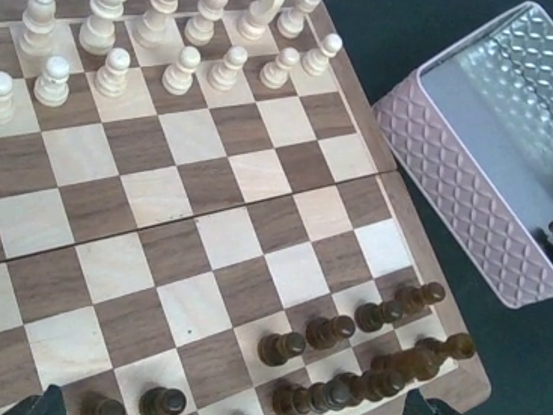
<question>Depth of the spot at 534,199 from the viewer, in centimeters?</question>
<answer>45.8</answer>
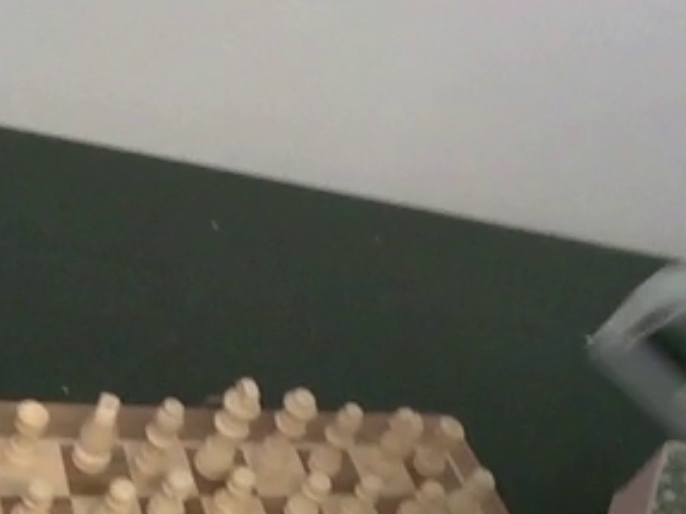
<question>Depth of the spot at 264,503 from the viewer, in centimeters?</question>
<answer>42.8</answer>
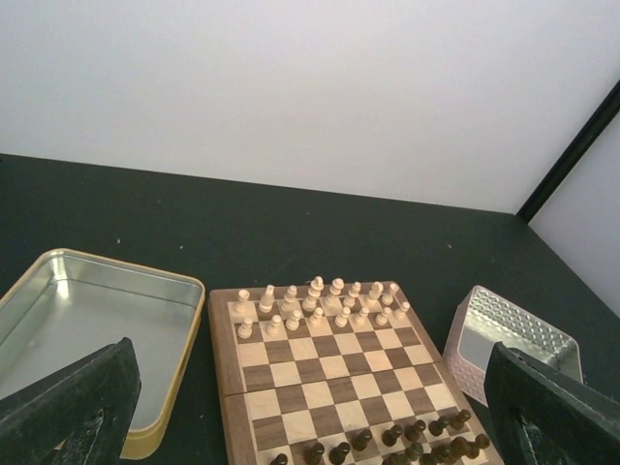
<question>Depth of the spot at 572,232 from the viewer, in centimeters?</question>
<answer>89.8</answer>
